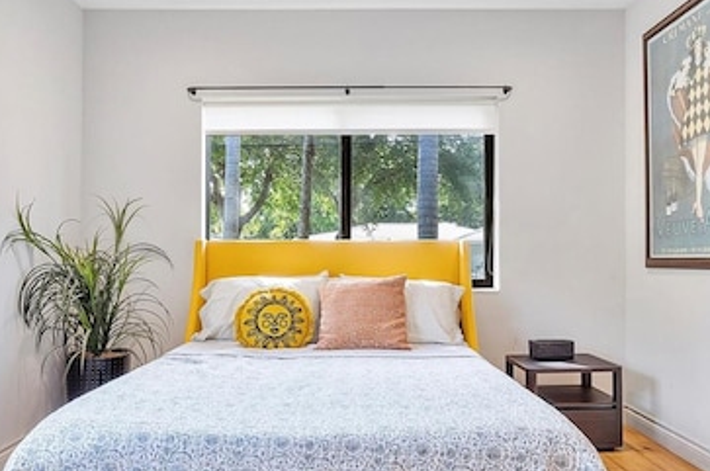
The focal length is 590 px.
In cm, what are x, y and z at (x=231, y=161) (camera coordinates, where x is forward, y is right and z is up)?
(383, -80, 47)

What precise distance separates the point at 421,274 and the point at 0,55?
96.3 inches

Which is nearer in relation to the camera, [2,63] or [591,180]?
[2,63]

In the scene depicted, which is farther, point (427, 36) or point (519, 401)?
point (427, 36)

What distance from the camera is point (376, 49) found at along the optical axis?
373 centimetres

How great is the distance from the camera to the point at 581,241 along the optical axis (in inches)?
146

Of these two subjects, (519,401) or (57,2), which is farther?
(57,2)

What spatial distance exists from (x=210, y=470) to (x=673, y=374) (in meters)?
2.62

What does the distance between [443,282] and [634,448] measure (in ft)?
4.40

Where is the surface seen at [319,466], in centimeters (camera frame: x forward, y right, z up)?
(153, -9, -61)

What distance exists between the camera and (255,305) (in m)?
3.00

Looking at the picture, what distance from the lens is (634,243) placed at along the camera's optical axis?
11.8 ft

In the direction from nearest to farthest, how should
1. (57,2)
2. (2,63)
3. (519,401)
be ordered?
(519,401)
(2,63)
(57,2)

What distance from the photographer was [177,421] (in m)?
1.62

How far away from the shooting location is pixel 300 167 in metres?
3.82

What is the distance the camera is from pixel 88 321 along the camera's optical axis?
3.04 m

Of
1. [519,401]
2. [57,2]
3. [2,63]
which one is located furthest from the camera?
[57,2]

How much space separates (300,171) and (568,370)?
1986mm

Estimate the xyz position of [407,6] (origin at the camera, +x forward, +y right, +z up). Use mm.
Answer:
(3658, 318, 1385)

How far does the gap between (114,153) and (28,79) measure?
705 mm

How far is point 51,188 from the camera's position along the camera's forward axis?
10.9 ft

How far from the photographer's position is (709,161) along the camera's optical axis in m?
2.86

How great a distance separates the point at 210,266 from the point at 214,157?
75 centimetres
